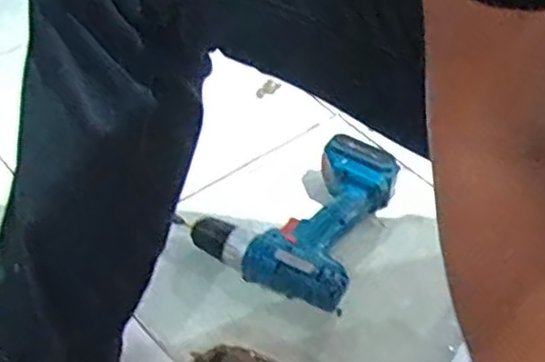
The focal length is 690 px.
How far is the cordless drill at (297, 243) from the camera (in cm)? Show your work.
Endpoints: (174, 213), (345, 291)
Physical size ≈ 22.1 cm
Apparent size = √((345 − 174)² + (291 − 213)²) = 188 px
Distance = focal length × physical size / apparent size = 690 × 22.1 / 188 = 81.1 cm
